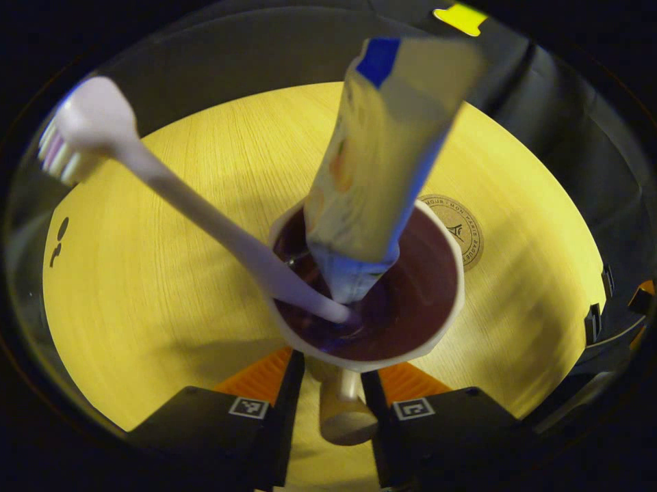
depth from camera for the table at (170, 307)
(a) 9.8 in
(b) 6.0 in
b
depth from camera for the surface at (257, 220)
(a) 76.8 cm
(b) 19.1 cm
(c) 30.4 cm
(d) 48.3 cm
b
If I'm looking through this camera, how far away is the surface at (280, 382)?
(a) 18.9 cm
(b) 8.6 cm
b
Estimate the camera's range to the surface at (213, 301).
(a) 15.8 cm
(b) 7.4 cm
a
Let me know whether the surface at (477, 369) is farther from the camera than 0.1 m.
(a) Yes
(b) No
a
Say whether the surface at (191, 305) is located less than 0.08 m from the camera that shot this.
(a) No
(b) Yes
a
